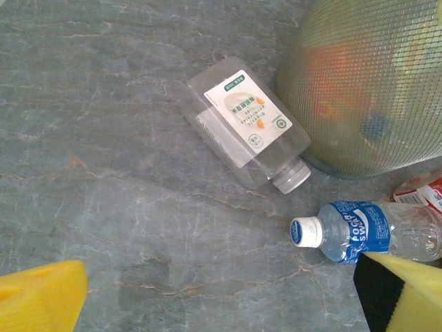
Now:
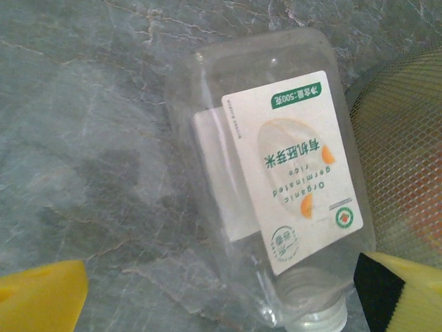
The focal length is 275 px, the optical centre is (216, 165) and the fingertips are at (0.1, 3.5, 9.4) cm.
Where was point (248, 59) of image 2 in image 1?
[209, 77]
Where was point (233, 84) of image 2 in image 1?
[206, 88]
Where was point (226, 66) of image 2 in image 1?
[201, 83]
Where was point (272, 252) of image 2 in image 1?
[251, 145]
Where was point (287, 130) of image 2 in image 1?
[237, 97]
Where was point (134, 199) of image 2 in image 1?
[186, 161]
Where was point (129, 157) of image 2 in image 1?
[177, 143]
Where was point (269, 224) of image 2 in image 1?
[245, 135]
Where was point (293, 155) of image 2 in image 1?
[244, 106]
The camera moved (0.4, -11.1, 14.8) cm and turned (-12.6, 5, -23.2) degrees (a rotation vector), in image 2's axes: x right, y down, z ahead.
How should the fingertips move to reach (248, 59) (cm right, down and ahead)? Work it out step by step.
In image 1: (209, 77)
Lens distortion: small
Corrected for the turn = (209, 77) rotated by (12.6, -5, 23.2) degrees = (235, 6)
Disparity in y = 6 - 59 = -53 px
Pixels from centre = 6 - 165 = -159 px
Depth = (focal length * move down - pixels from centre * move ahead) / disparity = (275 * (-11.1) - (-159) * 14.8) / (-53) = (-3052.5 - (-2353.2)) / (-53) = -699.3 / (-53) = 13.2 cm
Right of the camera = (x - centre x) * depth / focal length = (248 - 216) * 13.2 / 275 = 1.5 cm
Down from the camera = (y - centre y) * depth / focal length = (59 - 165) * 13.2 / 275 = -5.1 cm
Offset = (right, down, depth) - fingertips = (1.5, -5.1, 13.2) - (0.1, 3.5, 9.4) = (1.4, -8.6, 3.8) cm
Between the fingers? no
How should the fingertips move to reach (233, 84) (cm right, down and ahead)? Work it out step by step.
In image 1: (206, 88)
Lens distortion: small
Corrected for the turn = (206, 88) rotated by (12.6, -5, 23.2) degrees = (228, 16)
Disparity in y = 16 - 84 = -68 px
Pixels from centre = 16 - 165 = -149 px
Depth = (focal length * move down - pixels from centre * move ahead) / disparity = (275 * (-11.1) - (-149) * 14.8) / (-68) = (-3052.5 - (-2205.2)) / (-68) = -847.3 / (-68) = 12.5 cm
Right of the camera = (x - centre x) * depth / focal length = (233 - 216) * 12.5 / 275 = 0.8 cm
Down from the camera = (y - centre y) * depth / focal length = (84 - 165) * 12.5 / 275 = -3.7 cm
Offset = (right, down, depth) - fingertips = (0.8, -3.7, 12.5) - (0.1, 3.5, 9.4) = (0.7, -7.2, 3.1) cm
Between the fingers? no
